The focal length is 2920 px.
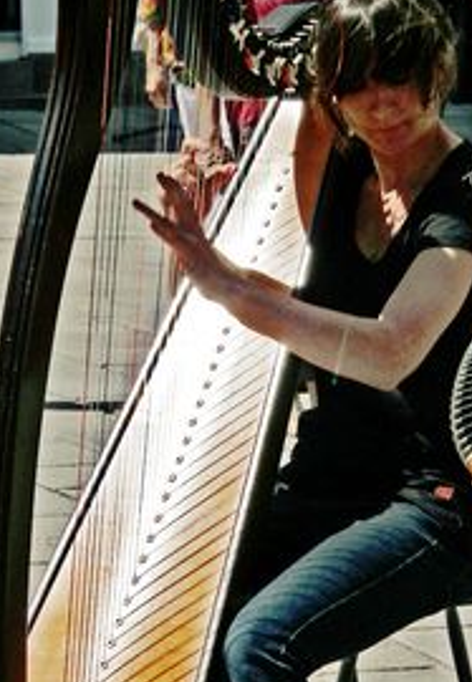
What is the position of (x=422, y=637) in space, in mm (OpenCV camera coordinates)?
(381, 605, 5939)

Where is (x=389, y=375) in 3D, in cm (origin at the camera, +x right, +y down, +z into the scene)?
(21, 5, 395)

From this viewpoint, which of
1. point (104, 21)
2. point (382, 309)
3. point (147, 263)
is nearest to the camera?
point (104, 21)

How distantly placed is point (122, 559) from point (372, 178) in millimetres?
676

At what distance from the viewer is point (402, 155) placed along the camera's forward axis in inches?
165

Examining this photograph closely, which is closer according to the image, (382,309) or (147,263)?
(382,309)

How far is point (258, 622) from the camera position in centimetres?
389

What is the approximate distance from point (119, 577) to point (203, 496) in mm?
171

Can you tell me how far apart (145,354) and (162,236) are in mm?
1080

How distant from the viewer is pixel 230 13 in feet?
13.2

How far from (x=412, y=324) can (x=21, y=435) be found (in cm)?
66

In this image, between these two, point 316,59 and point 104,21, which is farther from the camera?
point 316,59

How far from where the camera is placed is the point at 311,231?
14.2 ft

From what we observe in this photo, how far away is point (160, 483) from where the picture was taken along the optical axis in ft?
14.7

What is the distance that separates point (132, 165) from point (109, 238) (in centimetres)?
47

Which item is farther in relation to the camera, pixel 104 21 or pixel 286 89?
pixel 286 89

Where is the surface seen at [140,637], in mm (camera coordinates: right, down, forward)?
(-136, 421, 4147)

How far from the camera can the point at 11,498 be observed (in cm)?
359

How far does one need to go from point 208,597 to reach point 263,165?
3.41 feet

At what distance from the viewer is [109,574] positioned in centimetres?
433

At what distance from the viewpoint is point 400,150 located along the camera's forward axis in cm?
418

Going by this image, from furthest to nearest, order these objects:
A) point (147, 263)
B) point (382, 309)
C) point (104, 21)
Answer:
1. point (147, 263)
2. point (382, 309)
3. point (104, 21)

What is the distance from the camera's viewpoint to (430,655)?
579cm
